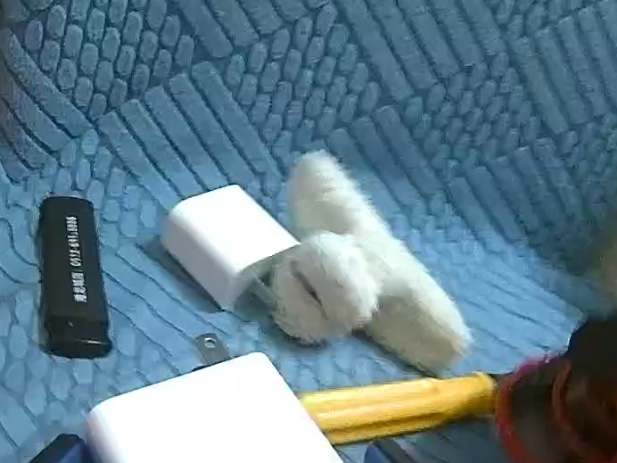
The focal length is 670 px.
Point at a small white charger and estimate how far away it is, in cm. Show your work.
Location: (226, 243)
Edges: (186, 199), (261, 276)
Apparent size = √((261 - 186)² + (276 - 199)²) = 107 px
Physical size ≈ 4.6 cm
Depth = focal length × physical size / apparent size = 670 × 4.6 / 107 = 28.8 cm
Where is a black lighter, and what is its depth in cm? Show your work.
Location: (75, 289)
Edges: (40, 281), (102, 273)
Apparent size = √((102 - 40)² + (281 - 273)²) = 63 px
Physical size ≈ 2.5 cm
Depth = focal length × physical size / apparent size = 670 × 2.5 / 63 = 26.6 cm
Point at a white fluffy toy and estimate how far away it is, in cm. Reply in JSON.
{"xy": [355, 278], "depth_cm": 24.2}
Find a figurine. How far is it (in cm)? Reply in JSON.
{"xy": [576, 425], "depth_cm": 20.9}
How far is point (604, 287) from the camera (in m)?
0.368
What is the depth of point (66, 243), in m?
0.267
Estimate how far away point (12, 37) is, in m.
0.245
